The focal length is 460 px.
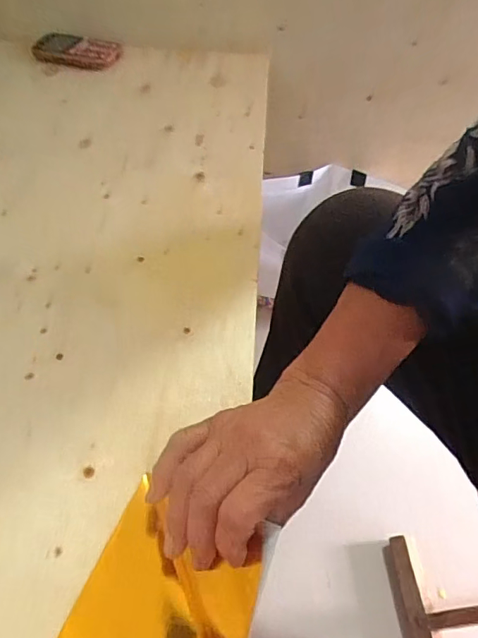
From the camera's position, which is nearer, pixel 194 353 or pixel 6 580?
pixel 6 580

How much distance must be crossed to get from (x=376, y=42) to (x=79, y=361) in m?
0.765

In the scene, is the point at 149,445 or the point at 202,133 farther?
the point at 202,133

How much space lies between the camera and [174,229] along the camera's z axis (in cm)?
49.6

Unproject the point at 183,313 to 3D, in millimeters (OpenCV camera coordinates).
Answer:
(-51, -5, 426)

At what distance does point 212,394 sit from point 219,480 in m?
0.115

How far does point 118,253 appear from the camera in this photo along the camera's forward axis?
46.8 centimetres

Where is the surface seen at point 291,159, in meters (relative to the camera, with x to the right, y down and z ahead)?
(0.103, -0.311, 0.922)

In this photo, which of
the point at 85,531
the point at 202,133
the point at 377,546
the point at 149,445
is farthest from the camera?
the point at 377,546

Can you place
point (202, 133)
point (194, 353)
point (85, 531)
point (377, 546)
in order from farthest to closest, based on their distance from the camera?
point (377, 546), point (202, 133), point (194, 353), point (85, 531)

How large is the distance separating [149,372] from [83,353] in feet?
0.204

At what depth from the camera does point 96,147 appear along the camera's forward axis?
0.591 meters

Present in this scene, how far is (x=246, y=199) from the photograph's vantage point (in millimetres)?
520

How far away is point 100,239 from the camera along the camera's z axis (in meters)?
0.482

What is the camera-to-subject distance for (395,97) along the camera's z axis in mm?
826

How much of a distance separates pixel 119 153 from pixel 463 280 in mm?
434

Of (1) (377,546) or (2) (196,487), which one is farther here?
(1) (377,546)

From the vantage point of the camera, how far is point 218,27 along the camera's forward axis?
86.3 cm

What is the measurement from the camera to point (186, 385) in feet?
1.238

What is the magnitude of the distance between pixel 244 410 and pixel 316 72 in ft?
2.512

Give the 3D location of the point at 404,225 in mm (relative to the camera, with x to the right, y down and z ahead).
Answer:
(113, -64, 321)

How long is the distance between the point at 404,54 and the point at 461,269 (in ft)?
2.064

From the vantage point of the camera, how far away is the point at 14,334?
1.318ft
